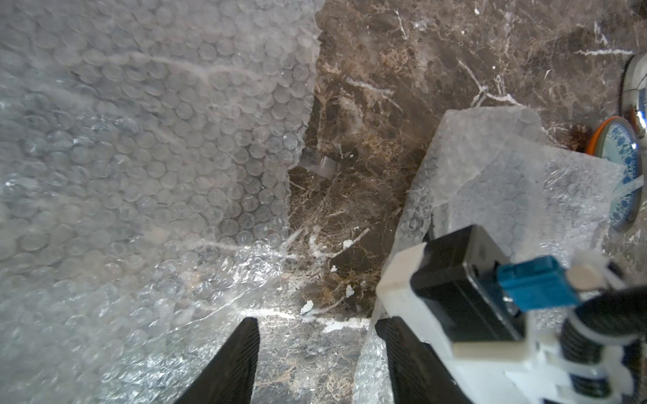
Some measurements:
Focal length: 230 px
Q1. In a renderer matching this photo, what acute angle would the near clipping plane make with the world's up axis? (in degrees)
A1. 68

